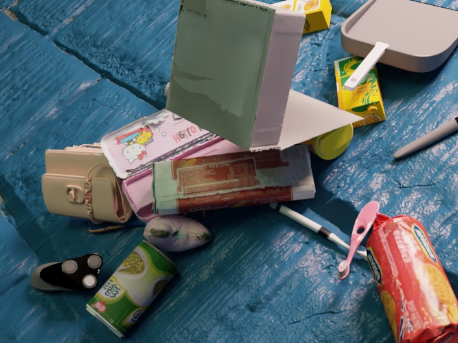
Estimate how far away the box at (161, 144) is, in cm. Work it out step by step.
Edge pixels: (136, 217), (233, 143)
Physical size across the line of sight ≈ 18.5 cm
Apparent size = √((233 - 136)² + (217 - 143)²) = 122 px
Focal length ≈ 600 px
Depth = focal length · physical size / apparent size = 600 · 18.5 / 122 = 91.0 cm
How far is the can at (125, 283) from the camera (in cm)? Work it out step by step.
Edge pixels: (162, 252), (103, 323)
Physical size across the line of sight ≈ 12.8 cm
Apparent size = √((162 - 103)² + (323 - 252)²) = 92 px
Depth = focal length · physical size / apparent size = 600 · 12.8 / 92 = 83.5 cm
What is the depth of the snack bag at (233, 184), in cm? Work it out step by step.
Edge pixels: (152, 190), (311, 170)
Physical size across the line of sight ≈ 22.4 cm
Apparent size = √((311 - 152)² + (190 - 170)²) = 160 px
Depth = focal length · physical size / apparent size = 600 · 22.4 / 160 = 84.0 cm
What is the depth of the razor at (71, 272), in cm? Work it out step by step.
Edge pixels: (30, 282), (101, 266)
Physical size across the line of sight ≈ 11.2 cm
Apparent size = √((101 - 30)² + (282 - 266)²) = 73 px
Depth = focal length · physical size / apparent size = 600 · 11.2 / 73 = 92.1 cm
